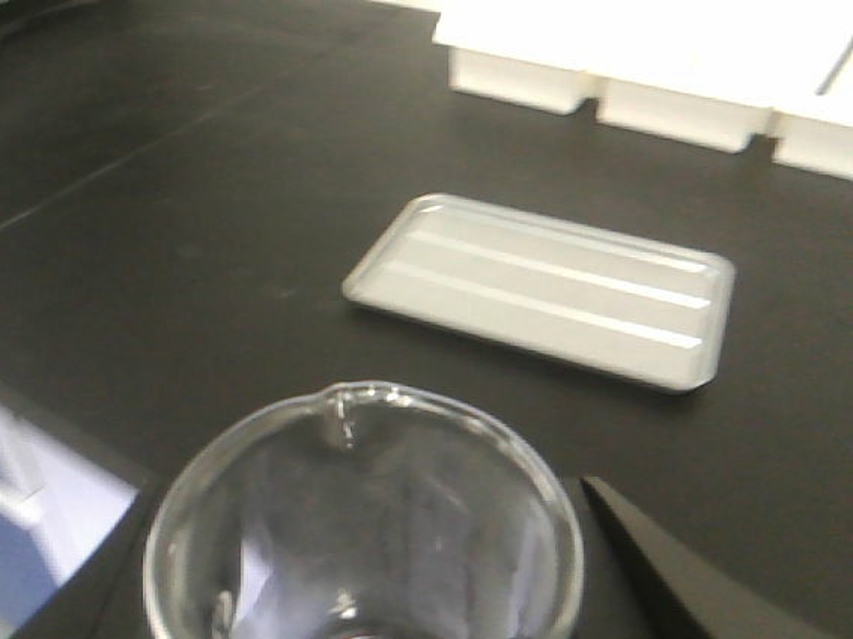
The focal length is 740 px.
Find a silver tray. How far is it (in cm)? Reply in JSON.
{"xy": [620, 304], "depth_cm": 51.0}
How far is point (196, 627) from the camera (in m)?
0.095
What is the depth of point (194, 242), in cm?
58.0
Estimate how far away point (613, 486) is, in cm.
40.1
